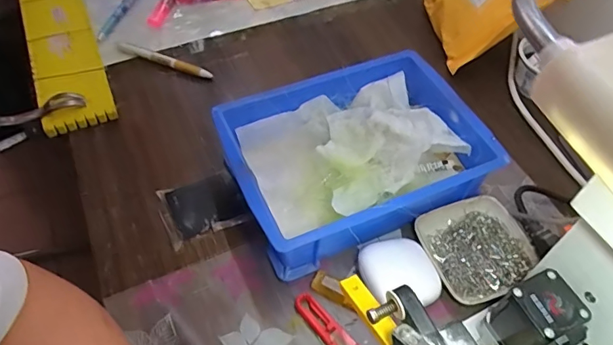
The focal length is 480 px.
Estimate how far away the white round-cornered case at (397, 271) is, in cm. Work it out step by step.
Edge pixels: (358, 272), (437, 272)
Actual size ≈ 7.1 cm
Apparent size = 437 − 358 = 79 px
Depth = focal length × actual size / apparent size = 480 × 7.1 / 79 = 43.1 cm
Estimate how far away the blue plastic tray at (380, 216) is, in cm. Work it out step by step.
Edge pixels: (246, 202), (467, 104)
Actual size ≈ 24.8 cm
Apparent size = √((467 − 246)² + (202 − 104)²) = 242 px
Depth = focal length × actual size / apparent size = 480 × 24.8 / 242 = 49.2 cm
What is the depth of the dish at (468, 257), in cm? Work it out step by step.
Edge pixels: (452, 203), (505, 294)
Actual size ≈ 10.0 cm
Apparent size = √((505 − 452)² + (294 − 203)²) = 105 px
Depth = focal length × actual size / apparent size = 480 × 10.0 / 105 = 45.7 cm
